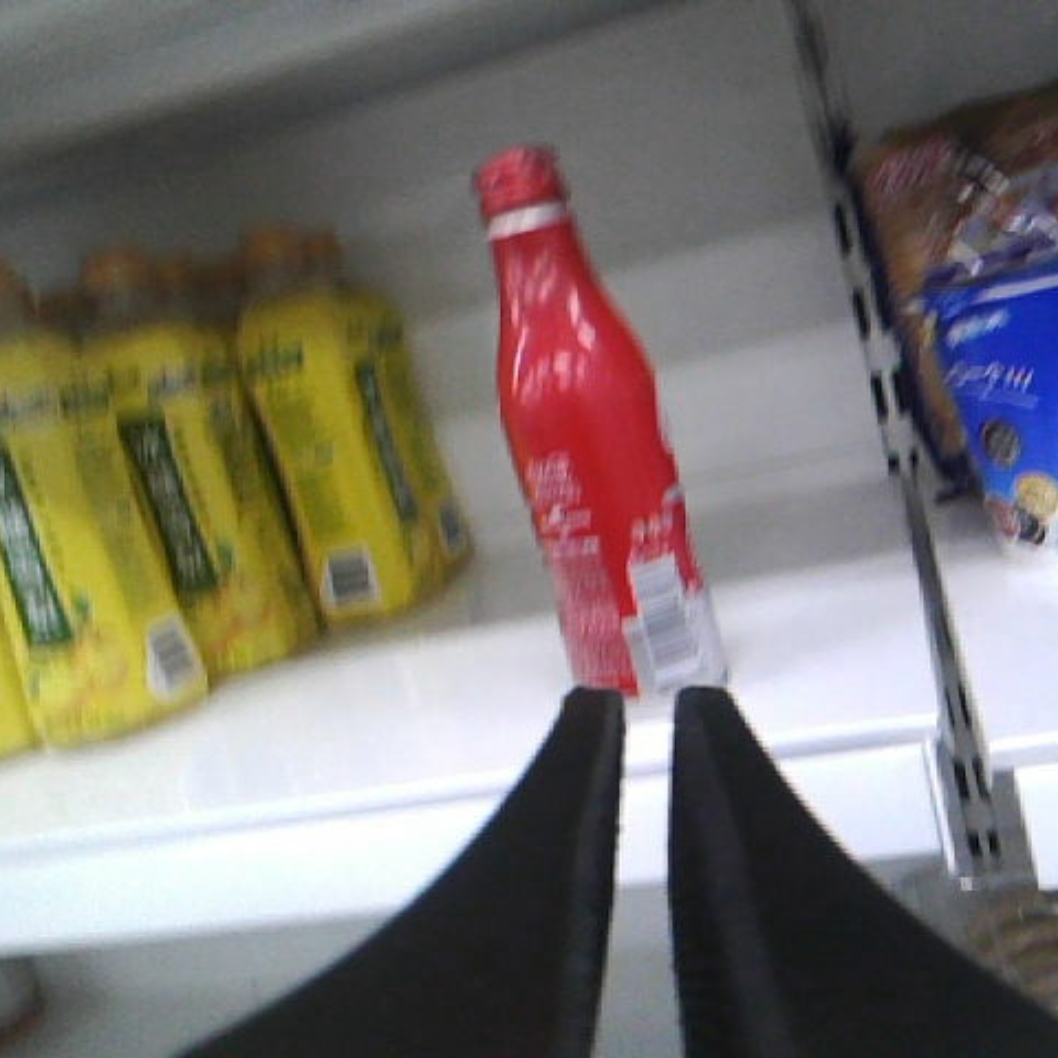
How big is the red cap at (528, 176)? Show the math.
Actual span ≈ 2.5 cm
Edges: (477, 189), (557, 169)
Span in pixels = √((557 - 477)² + (189 - 169)²) = 82 px
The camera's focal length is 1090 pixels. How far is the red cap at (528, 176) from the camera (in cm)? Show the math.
Distance from the camera = focal length × actual span / span in pixels = 1090 × 2.5 / 82 = 33.2 cm
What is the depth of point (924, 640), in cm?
36.8
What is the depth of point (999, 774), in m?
0.275
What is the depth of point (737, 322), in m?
0.627
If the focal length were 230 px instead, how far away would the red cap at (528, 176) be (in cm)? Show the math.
Distance from the camera = focal length × actual span / span in pixels = 230 × 2.5 / 82 = 7.0 cm
